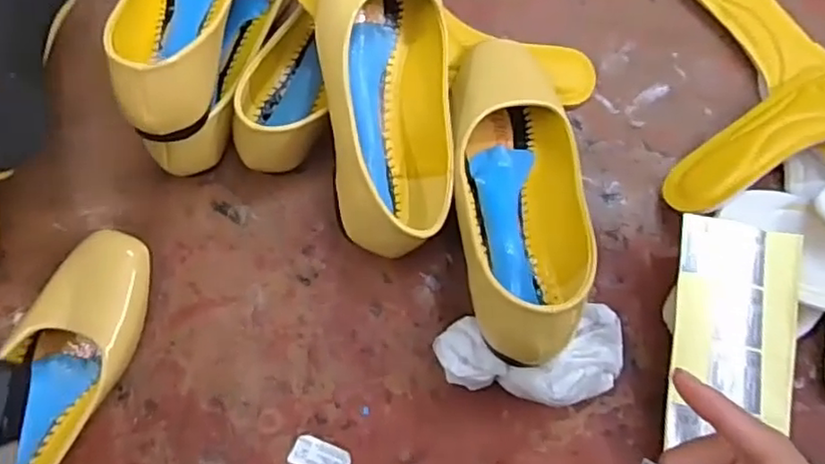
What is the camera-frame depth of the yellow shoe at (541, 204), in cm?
45.7
